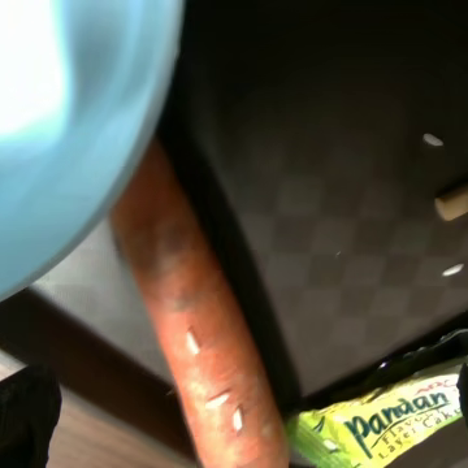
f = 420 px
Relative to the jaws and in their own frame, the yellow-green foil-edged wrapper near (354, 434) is 3.7 centimeters to the right, 6.7 centimeters down and 4.0 centimeters forward.
